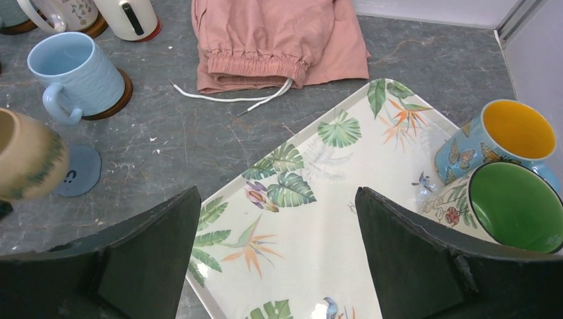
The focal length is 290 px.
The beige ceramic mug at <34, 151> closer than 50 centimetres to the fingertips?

Yes

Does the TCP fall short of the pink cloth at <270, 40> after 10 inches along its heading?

Yes

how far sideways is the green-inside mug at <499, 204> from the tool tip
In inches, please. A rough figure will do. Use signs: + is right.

11

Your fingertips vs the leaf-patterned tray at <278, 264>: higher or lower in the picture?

Higher

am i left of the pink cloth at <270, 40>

No

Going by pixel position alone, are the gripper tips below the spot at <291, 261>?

No

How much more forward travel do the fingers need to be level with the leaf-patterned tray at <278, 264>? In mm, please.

48

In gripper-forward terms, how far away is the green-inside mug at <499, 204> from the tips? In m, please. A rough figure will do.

0.10

